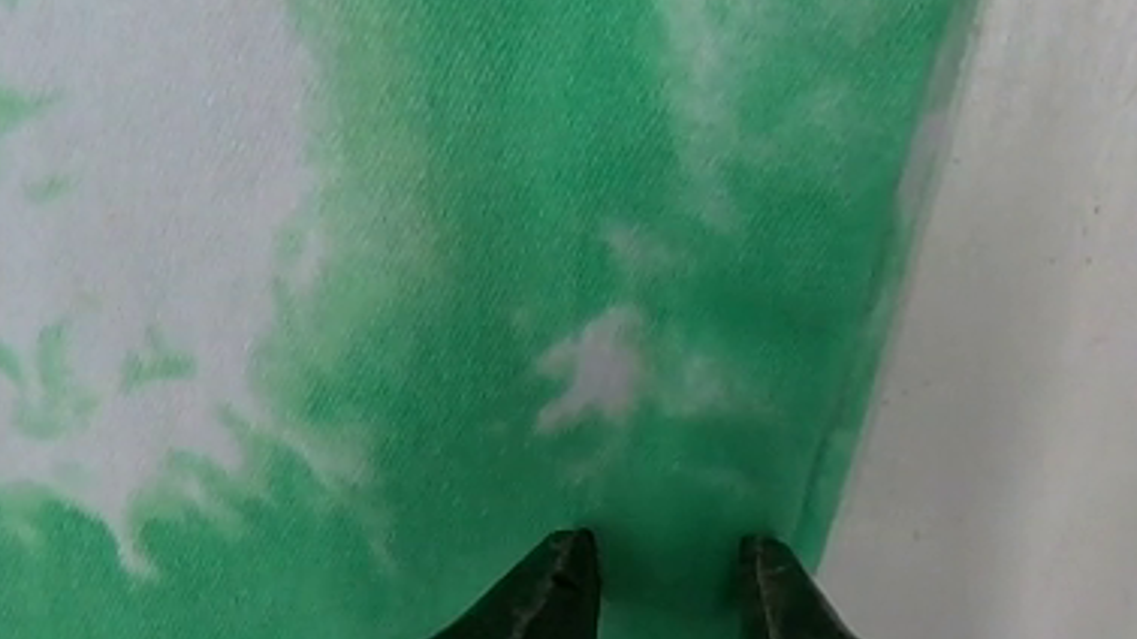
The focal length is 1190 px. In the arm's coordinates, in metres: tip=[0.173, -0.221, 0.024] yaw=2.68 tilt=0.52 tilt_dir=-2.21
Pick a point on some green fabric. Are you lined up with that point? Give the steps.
Green fabric: at (369, 152)
Spot straight below the gripper: (661, 538)
Offset right in the picture ≈ -0.031 m
Offset up in the picture ≈ 0.051 m
Picture right, in the arm's axes = (cos(yaw), sin(yaw)) = (cos(2.68), sin(2.68)) = (-0.895, 0.445)
Picture up, in the arm's axes = (-sin(yaw), cos(yaw)) = (-0.445, -0.895)
Move = offset right × picture right + offset up × picture up = -0.031 × (-0.895, 0.445) + 0.051 × (-0.445, -0.895) = (0.005, -0.059) m
Target = tip + move = (0.173, -0.221) + (0.005, -0.059) = (0.178, -0.280) m
Distance to move = √(0.005² + (-0.059)²) = 0.059 m
Lined up (within 0.02 m)? 0.059 ≥ 0.02, so no
